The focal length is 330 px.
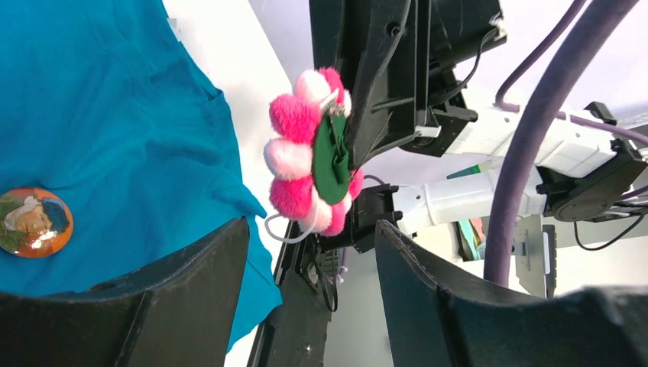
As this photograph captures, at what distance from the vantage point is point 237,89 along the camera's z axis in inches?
17.81

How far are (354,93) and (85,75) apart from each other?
0.724 ft

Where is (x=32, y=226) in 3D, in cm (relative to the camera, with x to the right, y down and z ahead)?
(-17.2, 2.3, 19.4)

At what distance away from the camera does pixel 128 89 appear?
11.05 inches

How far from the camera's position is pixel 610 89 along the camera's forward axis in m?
0.697

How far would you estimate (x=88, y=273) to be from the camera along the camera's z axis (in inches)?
8.63

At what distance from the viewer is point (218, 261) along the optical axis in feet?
0.351

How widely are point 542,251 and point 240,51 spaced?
67.0 centimetres

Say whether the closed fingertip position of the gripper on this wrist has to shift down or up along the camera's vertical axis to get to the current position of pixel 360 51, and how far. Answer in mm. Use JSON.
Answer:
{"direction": "up", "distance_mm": 97}

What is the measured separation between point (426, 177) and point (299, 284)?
1.664 ft

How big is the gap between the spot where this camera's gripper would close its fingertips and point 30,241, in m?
0.172

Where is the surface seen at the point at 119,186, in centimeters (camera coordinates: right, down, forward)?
(-15.6, -0.1, 25.3)

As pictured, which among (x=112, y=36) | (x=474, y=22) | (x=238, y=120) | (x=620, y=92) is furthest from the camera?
(x=620, y=92)

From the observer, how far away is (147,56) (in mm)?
306

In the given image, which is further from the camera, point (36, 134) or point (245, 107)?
point (245, 107)

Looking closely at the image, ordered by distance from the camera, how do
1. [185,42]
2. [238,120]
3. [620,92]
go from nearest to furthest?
[185,42], [238,120], [620,92]

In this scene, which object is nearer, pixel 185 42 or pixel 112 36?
pixel 112 36

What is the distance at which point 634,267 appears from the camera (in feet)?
6.732

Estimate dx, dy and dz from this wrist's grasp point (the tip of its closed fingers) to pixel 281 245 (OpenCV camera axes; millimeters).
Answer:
(-51, 64, 314)

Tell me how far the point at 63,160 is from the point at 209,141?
0.495 feet

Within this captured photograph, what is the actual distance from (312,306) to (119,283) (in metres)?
0.452

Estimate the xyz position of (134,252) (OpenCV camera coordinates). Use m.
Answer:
(-0.145, 0.050, 0.255)

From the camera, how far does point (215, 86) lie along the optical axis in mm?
403

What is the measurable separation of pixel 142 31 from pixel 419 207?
1.282ft

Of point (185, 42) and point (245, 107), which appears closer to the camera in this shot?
point (185, 42)

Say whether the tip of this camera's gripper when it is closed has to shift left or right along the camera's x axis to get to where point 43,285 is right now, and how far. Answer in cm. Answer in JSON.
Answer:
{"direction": "left", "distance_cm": 16.1}

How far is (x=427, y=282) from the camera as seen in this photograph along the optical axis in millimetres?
78
